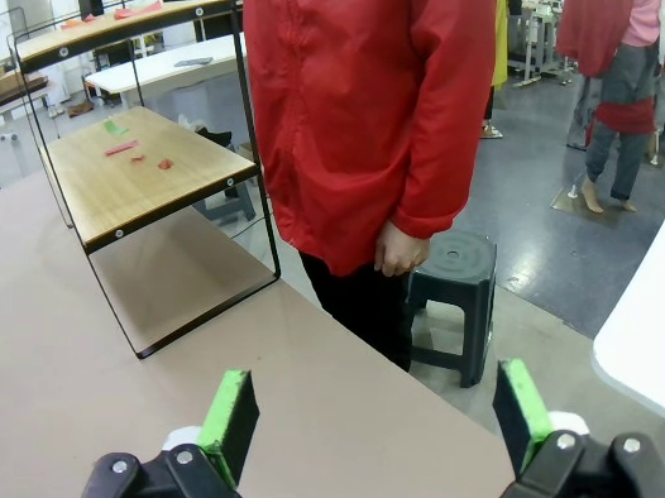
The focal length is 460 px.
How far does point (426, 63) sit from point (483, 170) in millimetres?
2253

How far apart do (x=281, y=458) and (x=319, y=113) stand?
39.7cm

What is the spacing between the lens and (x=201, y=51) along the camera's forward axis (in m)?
2.017

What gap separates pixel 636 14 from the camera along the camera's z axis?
1567mm

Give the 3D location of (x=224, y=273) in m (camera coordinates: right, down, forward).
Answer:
(-0.147, 0.033, 0.607)

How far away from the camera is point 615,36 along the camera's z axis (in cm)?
165.3

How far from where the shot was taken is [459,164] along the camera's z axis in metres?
0.519

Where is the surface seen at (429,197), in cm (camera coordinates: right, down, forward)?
(11.8, -6.2, 54.4)

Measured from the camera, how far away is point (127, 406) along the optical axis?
1.414 feet

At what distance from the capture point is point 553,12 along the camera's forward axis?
11.142 ft

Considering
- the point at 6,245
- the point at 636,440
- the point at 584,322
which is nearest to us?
the point at 636,440

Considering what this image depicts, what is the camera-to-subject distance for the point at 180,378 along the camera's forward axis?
1.514 ft

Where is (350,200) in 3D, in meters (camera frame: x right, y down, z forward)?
(0.024, -0.064, 0.594)

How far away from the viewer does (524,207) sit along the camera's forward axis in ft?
7.272

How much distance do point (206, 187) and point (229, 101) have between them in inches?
131.23

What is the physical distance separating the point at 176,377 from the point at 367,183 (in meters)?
0.330

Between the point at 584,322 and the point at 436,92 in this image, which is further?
the point at 584,322

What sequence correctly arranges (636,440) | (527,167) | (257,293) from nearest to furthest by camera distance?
(636,440)
(257,293)
(527,167)

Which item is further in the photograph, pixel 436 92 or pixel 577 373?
pixel 577 373

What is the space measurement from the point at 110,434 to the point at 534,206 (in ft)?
7.431

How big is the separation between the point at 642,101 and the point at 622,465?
2350 millimetres

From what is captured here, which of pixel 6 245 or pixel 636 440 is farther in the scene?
pixel 6 245

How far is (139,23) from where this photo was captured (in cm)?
33.9
